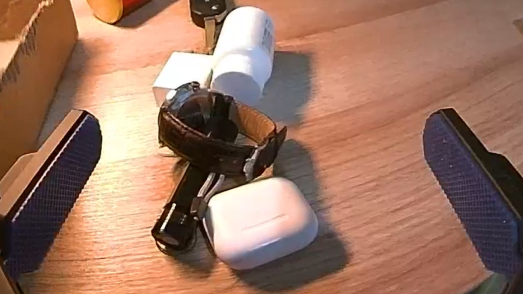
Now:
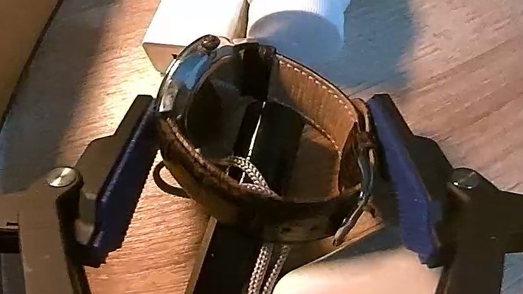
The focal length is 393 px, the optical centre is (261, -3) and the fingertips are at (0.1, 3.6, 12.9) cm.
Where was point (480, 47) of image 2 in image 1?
[350, 104]
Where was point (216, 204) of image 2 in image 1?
[190, 149]
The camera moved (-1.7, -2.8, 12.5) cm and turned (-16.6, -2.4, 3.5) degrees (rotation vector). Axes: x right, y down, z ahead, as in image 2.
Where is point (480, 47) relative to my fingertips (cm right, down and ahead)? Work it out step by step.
Match in image 1: (350, 104)
Lens distortion: too large to triangulate
Depth ≈ 14.5 cm
Right of the camera ≈ 9.2 cm
Down from the camera ≈ 2.1 cm
Offset = (right, down, depth) - fingertips = (9.2, 2.1, 14.5) - (0.1, 3.6, 12.9) = (9.1, -1.5, 1.6) cm
If I closed now, would that point be between the fingertips? no
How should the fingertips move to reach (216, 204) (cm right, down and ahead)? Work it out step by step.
Match in image 1: (190, 149)
Lens distortion: large, but it mostly cancels out here
Corrected for the turn = (190, 149) rotated by (16.6, 2.4, -3.5) degrees = (216, 31)
Disparity in y = 31 - 204 = -173 px
Pixels from centre = 31 - (-3) = 34 px
Depth = (focal length · move down - pixels from centre · move ahead) / disparity = (393 · (-2.8) - 34 · 12.5) / (-173) = (-1100.4 - 425) / (-173) = -1525.4 / (-173) = 8.8 cm
Right of the camera ≈ -1.1 cm
Down from the camera ≈ 5.2 cm
Offset = (right, down, depth) - fingertips = (-1.1, 5.2, 8.8) - (0.1, 3.6, 12.9) = (-1.2, 1.6, -4.1) cm
If I closed now, would that point be between the fingertips? maybe
